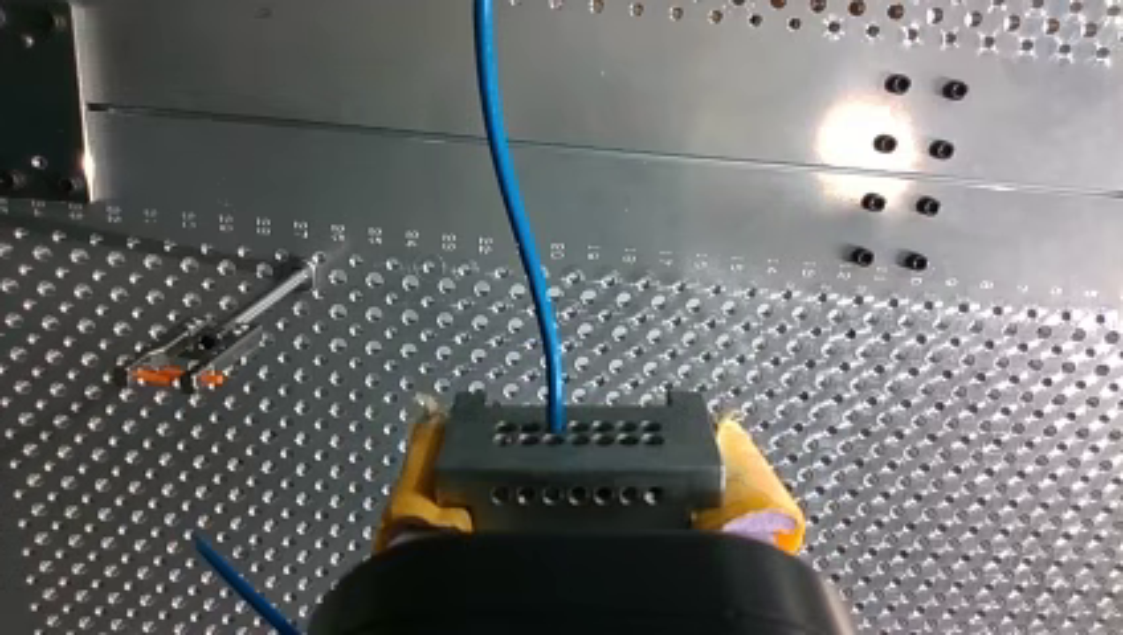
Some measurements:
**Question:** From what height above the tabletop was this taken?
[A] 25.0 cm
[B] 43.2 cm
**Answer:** [B]

